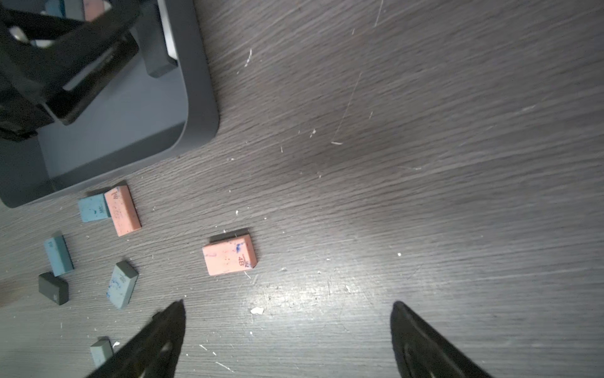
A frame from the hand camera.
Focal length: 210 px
Input: If the camera were level and pointing due south, would the dark eraser near (53, 286) be toward the west or east?
Output: east
Input: Would packing the blue eraser near (55, 247) away shrink the tally of items right of the gripper in the camera's view?
Output: no
